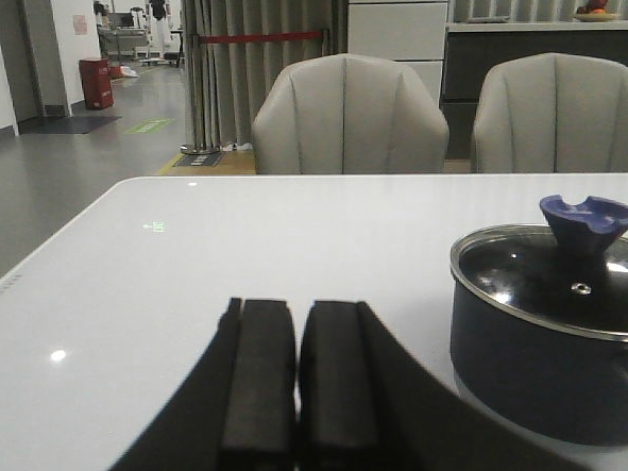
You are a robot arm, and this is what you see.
<question>Distance of pixel (344, 360) from the lens?</question>
<answer>Somewhere near 96 mm.</answer>
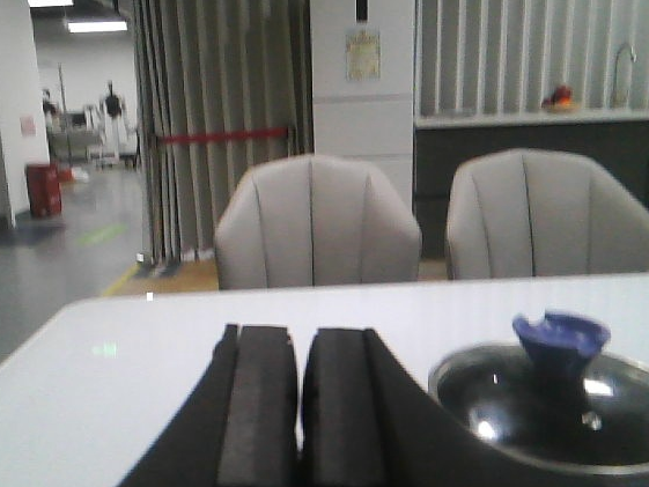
<question>Distance of pixel (374, 268) from the lens?</question>
<answer>Somewhere near 1316 mm.</answer>
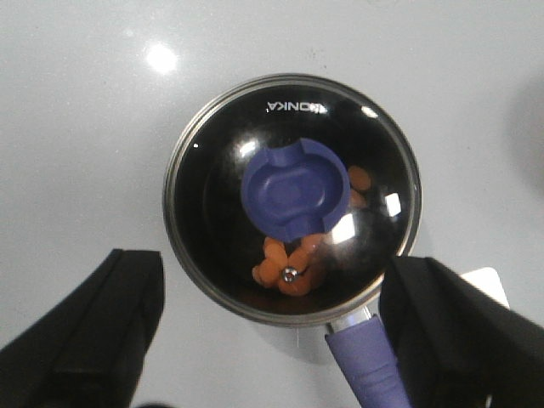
<question>Distance of pixel (197, 350) from the lens?</question>
<answer>Somewhere near 358 mm.</answer>
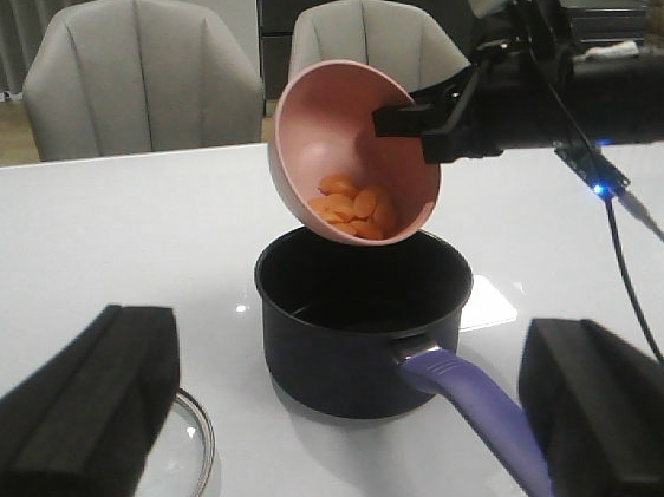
<question>Distance of pixel (528, 135) from the lens?</question>
<answer>Somewhere near 353 mm.</answer>
